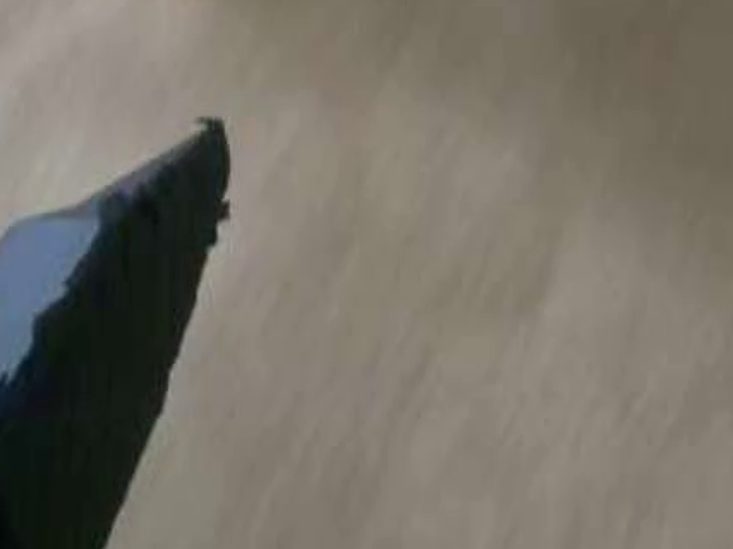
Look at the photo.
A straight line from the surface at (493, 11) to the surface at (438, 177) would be 14.5 centimeters long.
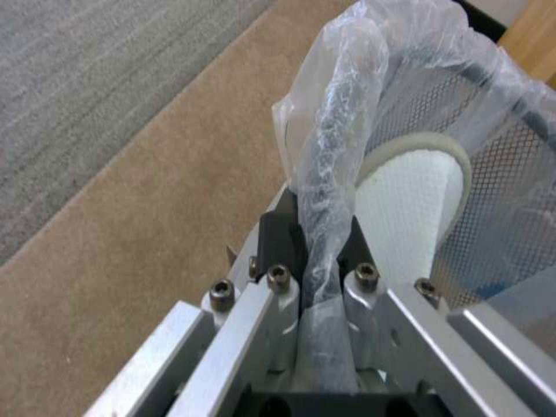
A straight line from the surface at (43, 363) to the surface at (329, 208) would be 43.1 centimeters long.
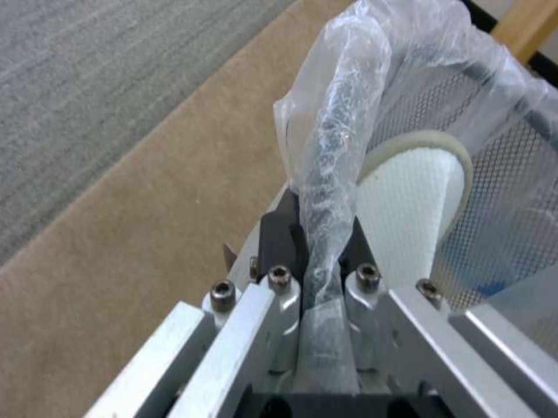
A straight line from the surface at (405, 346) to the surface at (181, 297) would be 41.7 centimeters long.
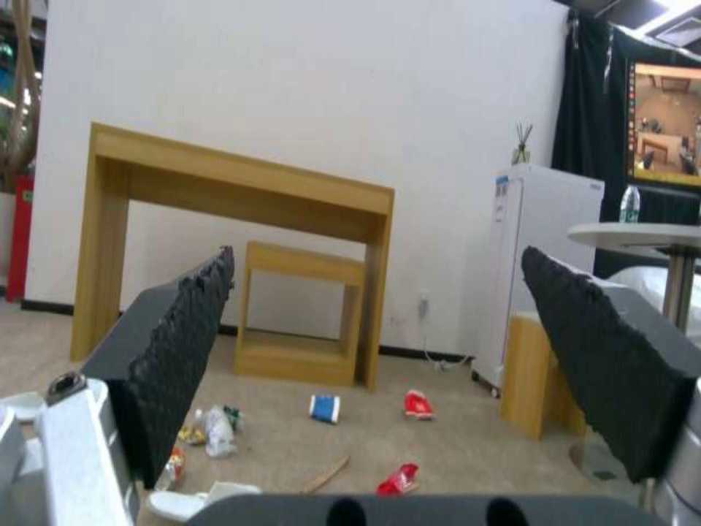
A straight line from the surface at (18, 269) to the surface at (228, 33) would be 161.2 centimeters long.
